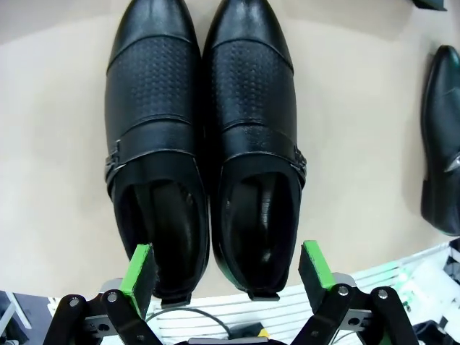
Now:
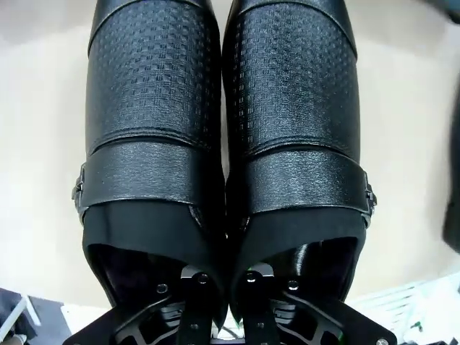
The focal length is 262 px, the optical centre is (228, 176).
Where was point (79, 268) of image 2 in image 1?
[64, 263]
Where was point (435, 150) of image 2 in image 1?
[405, 129]
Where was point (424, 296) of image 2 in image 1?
[409, 276]
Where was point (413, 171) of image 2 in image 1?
[384, 149]
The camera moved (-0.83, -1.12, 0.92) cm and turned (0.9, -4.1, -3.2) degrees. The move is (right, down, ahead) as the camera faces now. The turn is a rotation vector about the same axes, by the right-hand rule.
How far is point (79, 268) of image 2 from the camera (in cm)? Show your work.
Same point in image 1: (64, 263)
Lens distortion: too large to triangulate
Depth ≈ 26.2 cm
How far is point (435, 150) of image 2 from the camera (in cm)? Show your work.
Same point in image 1: (405, 129)
Lens distortion: too large to triangulate
Depth ≈ 26.4 cm
